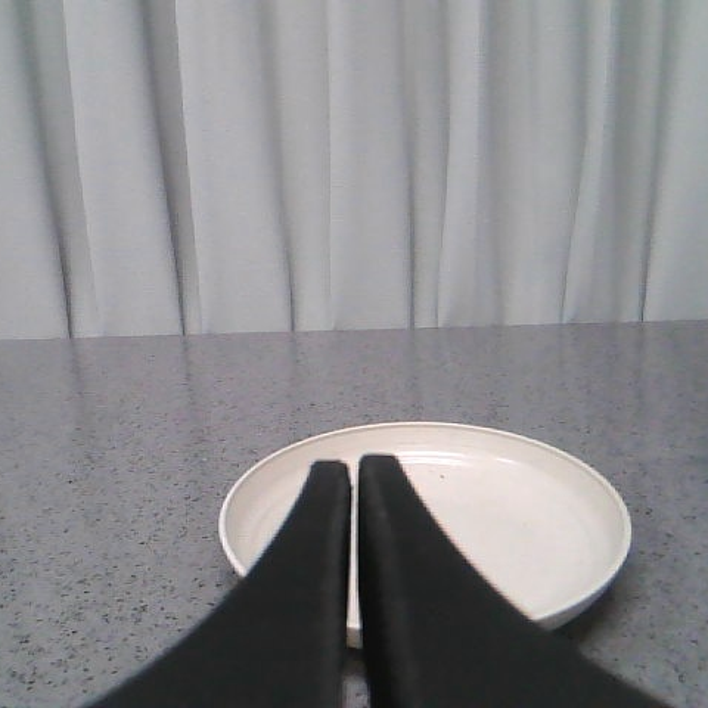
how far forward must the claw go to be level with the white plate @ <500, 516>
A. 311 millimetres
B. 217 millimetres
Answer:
B. 217 millimetres
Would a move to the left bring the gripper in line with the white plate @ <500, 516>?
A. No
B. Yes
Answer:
A. No
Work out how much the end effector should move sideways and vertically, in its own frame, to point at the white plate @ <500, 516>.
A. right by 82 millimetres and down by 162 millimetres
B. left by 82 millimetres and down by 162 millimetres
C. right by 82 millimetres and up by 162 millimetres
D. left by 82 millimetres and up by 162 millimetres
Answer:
A. right by 82 millimetres and down by 162 millimetres
